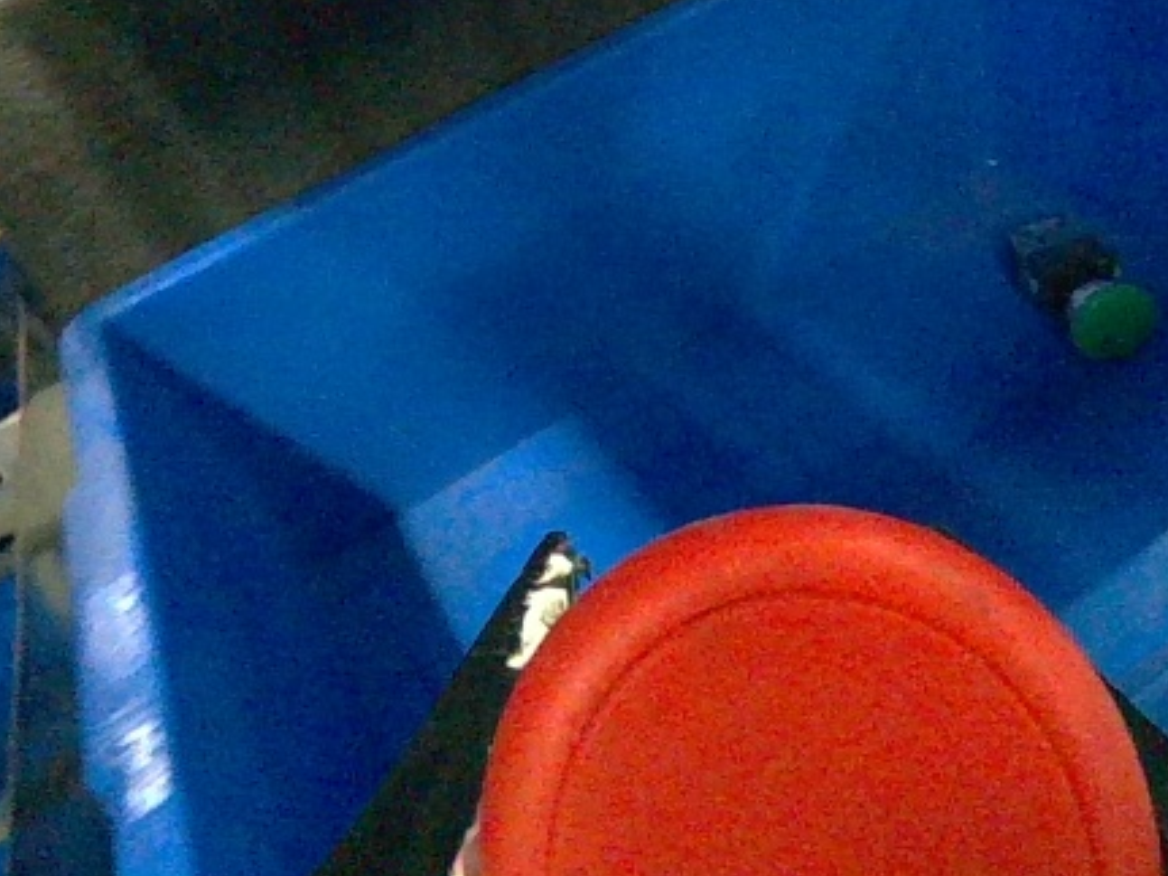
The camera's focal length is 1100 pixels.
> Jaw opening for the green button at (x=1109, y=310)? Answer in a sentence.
The estimated width of the green button at (x=1109, y=310) is 3.8 cm.
